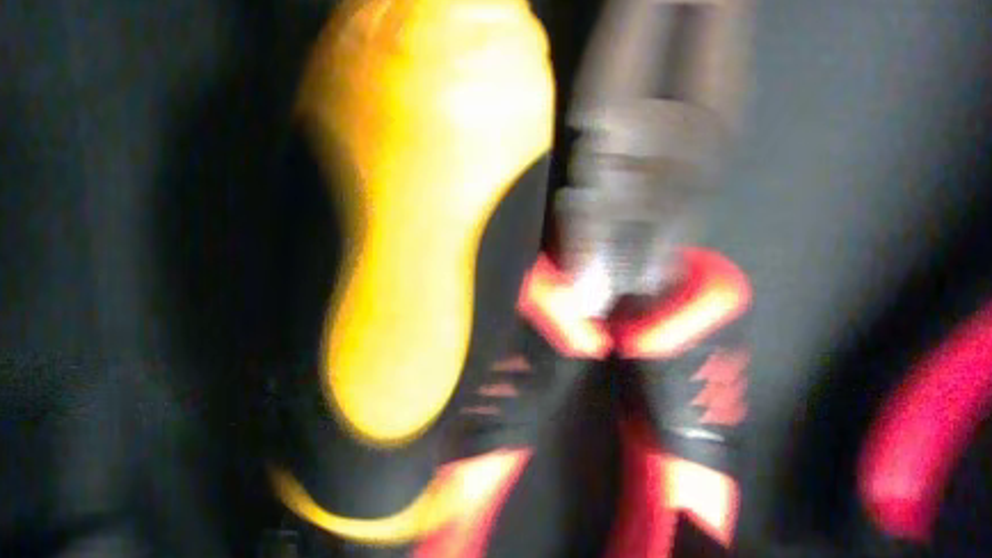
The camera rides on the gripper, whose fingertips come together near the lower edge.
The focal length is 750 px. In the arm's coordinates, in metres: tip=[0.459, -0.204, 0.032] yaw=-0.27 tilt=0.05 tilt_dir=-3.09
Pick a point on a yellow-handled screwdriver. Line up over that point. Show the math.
Yellow-handled screwdriver: pixel (410, 216)
Going straight down, the gripper lands at: (400, 388)
Gap right in the picture ≈ 0.002 m
Gap up in the picture ≈ 0.043 m
Picture right, in the arm's axes = (cos(yaw), sin(yaw)) = (cos(-0.27), sin(-0.27)) = (0.964, -0.267)
Picture up, in the arm's axes = (-sin(yaw), cos(yaw)) = (0.267, 0.964)
Move = gap right × picture right + gap up × picture up = 0.002 × (0.964, -0.267) + 0.043 × (0.267, 0.964) = (0.013, 0.041) m
Goal = tip + move = (0.459, -0.204) + (0.013, 0.041) = (0.472, -0.163) m
Distance to move = √(0.013² + 0.041²) = 0.043 m
Lined up before the move (within 0.02 m)? 0.043 ≥ 0.02, so no
